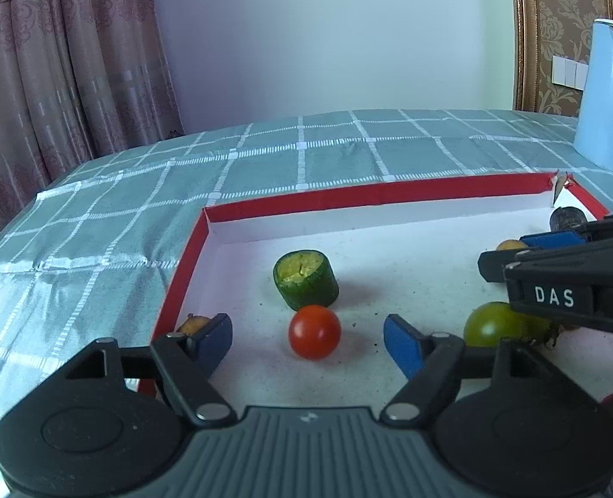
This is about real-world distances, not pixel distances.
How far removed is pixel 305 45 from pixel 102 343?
1.073 metres

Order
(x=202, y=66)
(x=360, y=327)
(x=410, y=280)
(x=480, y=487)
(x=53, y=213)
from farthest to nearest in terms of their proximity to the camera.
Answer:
(x=202, y=66) > (x=53, y=213) > (x=410, y=280) > (x=360, y=327) > (x=480, y=487)

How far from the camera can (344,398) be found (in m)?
0.141

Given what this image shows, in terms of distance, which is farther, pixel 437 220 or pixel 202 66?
pixel 202 66

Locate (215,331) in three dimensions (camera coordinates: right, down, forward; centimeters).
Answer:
(-3.6, 3.3, 12.4)

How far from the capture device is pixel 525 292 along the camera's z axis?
0.108m

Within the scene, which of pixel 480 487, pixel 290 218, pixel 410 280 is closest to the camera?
pixel 480 487

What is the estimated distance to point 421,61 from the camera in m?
0.847

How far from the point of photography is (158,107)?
1.081m

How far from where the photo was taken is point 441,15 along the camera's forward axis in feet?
2.399

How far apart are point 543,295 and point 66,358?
271 mm

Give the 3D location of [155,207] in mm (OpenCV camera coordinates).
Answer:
(-163, -44, 321)

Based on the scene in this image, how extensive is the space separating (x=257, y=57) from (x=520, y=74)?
85.2 centimetres

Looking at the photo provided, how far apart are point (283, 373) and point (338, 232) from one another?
0.122m

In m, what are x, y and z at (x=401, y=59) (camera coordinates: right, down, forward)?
(0.299, -0.598, 0.863)

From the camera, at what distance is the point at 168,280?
22.8 centimetres

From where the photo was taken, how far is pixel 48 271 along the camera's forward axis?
25.1cm

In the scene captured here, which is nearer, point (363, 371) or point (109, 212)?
point (363, 371)

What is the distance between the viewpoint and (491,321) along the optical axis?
0.420ft

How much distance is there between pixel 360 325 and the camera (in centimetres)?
17.5

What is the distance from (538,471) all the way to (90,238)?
37.4 cm

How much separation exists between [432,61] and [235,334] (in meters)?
1.016

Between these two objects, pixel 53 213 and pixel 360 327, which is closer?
pixel 360 327
